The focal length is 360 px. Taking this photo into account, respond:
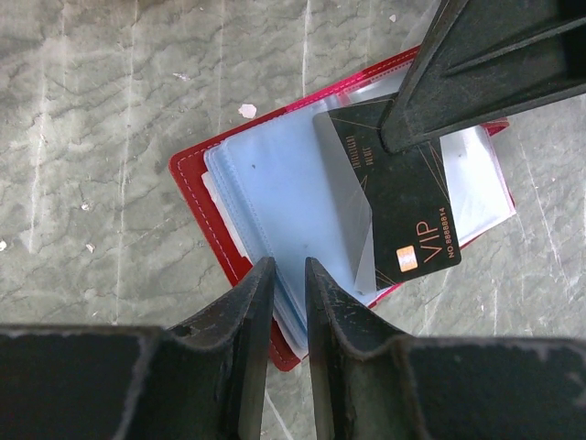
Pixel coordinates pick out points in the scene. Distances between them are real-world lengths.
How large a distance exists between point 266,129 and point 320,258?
60 mm

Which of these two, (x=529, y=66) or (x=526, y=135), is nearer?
(x=529, y=66)

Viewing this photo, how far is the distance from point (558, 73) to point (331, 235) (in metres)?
0.109

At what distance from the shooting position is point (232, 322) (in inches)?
3.18

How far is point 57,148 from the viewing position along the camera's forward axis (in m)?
0.129

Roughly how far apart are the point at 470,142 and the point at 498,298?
0.100 metres

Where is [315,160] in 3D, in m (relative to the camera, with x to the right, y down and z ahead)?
(0.010, -0.027, 0.157)

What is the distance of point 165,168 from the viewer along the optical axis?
0.470 feet

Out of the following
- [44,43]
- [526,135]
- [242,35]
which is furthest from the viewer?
[526,135]

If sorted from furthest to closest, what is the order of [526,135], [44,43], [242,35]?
[526,135], [242,35], [44,43]

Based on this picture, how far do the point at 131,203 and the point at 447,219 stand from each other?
0.458ft

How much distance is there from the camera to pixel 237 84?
15.5 centimetres

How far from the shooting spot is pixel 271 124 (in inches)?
5.84

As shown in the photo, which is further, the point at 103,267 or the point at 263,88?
the point at 263,88

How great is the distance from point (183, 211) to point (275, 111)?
0.059 m

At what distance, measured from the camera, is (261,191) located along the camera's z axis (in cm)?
14.7

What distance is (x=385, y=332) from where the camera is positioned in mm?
77

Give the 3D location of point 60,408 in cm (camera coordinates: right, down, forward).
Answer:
(-2.3, 1.8, 3.5)

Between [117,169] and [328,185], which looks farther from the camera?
[328,185]

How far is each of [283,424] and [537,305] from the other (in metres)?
0.179

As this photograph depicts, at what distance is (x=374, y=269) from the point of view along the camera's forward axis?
16.5 cm

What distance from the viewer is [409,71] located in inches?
5.92

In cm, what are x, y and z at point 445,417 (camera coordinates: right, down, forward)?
(1.5, 1.9, 3.5)
